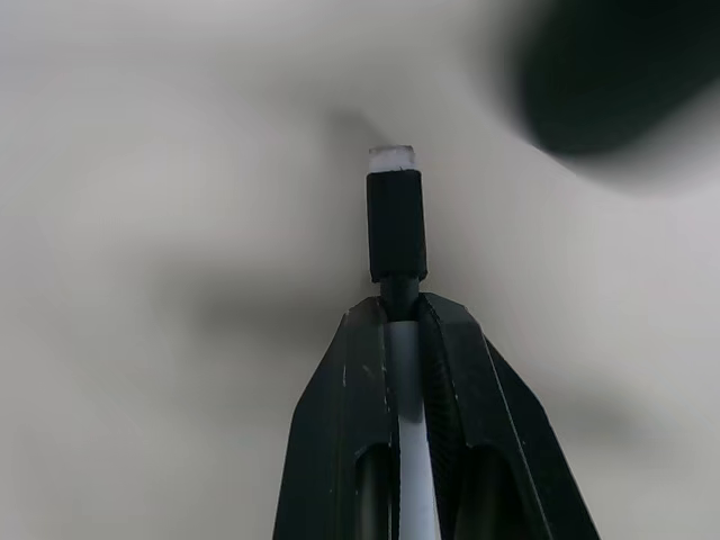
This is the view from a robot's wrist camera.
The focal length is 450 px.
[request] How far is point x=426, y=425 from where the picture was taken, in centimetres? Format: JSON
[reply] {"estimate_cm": 7.7}
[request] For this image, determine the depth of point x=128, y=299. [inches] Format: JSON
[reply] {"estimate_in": 4.0}
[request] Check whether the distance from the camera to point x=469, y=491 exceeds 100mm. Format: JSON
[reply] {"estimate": false}
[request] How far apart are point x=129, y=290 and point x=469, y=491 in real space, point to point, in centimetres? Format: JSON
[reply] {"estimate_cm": 8.4}
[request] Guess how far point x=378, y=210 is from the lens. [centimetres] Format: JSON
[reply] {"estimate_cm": 9.3}
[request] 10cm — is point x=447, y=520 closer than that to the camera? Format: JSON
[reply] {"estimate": true}
